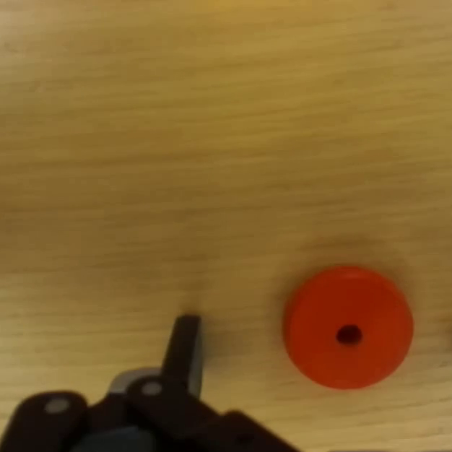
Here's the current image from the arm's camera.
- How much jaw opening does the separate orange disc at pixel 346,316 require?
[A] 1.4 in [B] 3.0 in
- [A] 1.4 in
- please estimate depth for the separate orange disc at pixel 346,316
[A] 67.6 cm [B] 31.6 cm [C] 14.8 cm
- [C] 14.8 cm
